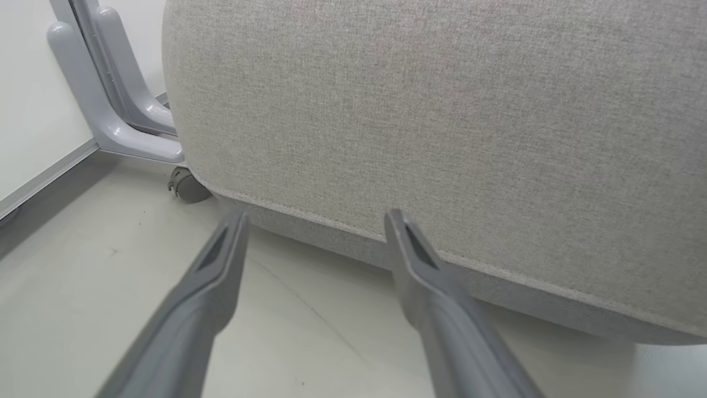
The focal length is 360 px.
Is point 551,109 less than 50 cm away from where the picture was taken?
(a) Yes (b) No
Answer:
a
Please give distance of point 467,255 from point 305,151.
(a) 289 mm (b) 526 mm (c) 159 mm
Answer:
c
